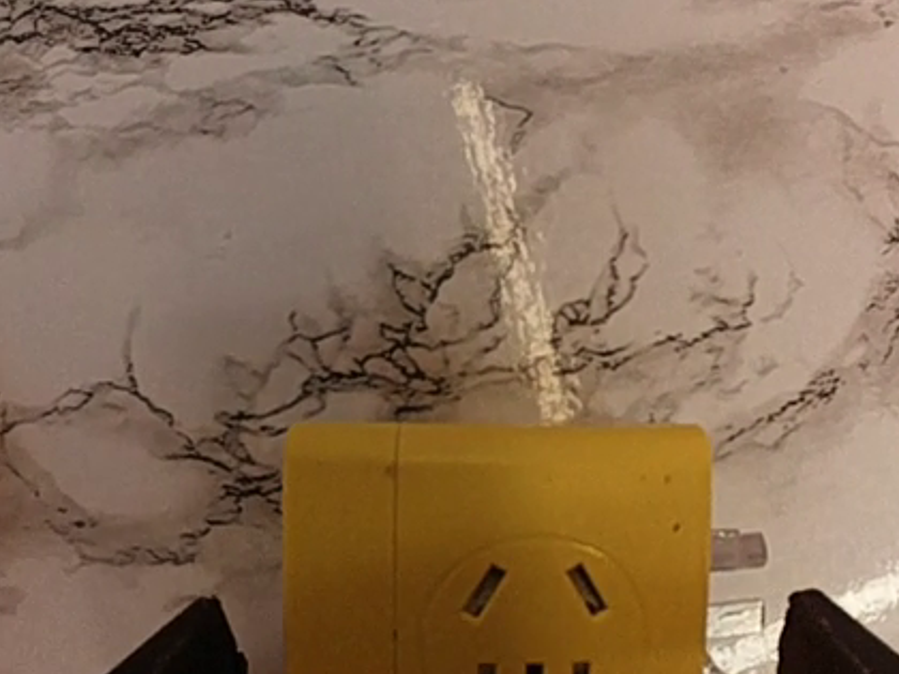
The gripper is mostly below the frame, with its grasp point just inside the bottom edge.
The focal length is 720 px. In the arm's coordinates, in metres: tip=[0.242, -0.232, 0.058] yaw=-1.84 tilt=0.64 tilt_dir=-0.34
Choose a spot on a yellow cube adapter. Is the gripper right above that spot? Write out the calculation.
Yellow cube adapter: at (491, 585)
Going straight down, the gripper lands at: (508, 643)
Offset right in the image ≈ -0.003 m
Offset up in the image ≈ 0.011 m
Image right, in the arm's axes = (cos(yaw), sin(yaw)) = (cos(-1.84), sin(-1.84)) = (-0.266, -0.964)
Image up, in the arm's axes = (-sin(yaw), cos(yaw)) = (0.964, -0.266)
Move = offset right × image right + offset up × image up = -0.003 × (-0.266, -0.964) + 0.011 × (0.964, -0.266) = (0.011, 0.000) m
New position = tip + move = (0.242, -0.232) + (0.011, 0.000) = (0.253, -0.232) m
Distance to move = √(0.011² + 0.000²) = 0.011 m
Lined up (within 0.02 m)? 0.011 < 0.02, so yes
